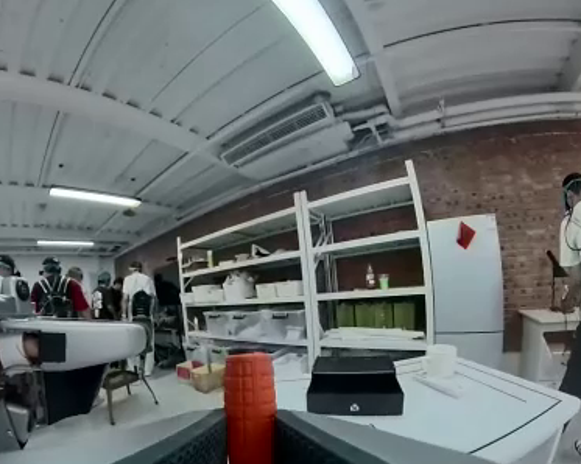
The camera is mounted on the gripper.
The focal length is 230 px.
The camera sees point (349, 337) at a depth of 199 cm.
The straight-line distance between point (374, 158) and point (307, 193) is 94 cm.
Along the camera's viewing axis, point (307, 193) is 321 cm out.
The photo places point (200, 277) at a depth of 359 cm.
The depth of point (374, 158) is 283 cm.
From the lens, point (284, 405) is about 54 cm away.
